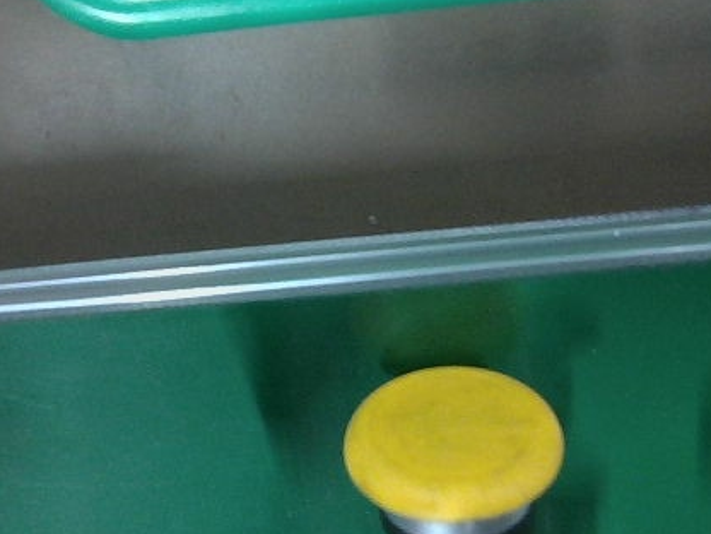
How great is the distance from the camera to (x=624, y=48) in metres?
0.201

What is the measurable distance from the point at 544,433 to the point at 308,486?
56 mm

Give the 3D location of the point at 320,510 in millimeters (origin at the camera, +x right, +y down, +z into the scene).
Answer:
(-8, 53, 173)

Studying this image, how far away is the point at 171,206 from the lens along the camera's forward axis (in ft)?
0.727

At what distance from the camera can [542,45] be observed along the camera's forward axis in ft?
0.662

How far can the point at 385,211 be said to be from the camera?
0.219 m

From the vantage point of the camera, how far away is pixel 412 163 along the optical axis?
0.214 metres

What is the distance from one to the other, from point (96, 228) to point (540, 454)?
14.4 centimetres

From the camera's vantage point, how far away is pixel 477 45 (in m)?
0.202

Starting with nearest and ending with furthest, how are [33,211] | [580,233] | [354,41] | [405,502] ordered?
[405,502], [580,233], [354,41], [33,211]

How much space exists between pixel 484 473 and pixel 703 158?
120mm

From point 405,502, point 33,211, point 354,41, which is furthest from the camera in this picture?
point 33,211

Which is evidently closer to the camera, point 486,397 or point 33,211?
point 486,397

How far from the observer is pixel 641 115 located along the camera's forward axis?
207 mm

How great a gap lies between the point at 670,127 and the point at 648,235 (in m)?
0.066

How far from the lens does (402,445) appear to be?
5.54 inches

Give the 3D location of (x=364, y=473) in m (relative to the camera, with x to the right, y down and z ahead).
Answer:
(0.002, 0.037, 0.140)

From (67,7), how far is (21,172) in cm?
6.0

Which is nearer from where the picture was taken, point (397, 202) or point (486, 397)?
point (486, 397)

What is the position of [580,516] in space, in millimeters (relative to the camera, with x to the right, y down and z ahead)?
(48, 54, 170)

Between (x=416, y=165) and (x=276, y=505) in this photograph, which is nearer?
(x=276, y=505)

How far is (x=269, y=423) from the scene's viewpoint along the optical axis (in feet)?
0.543

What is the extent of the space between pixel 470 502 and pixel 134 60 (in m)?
0.142
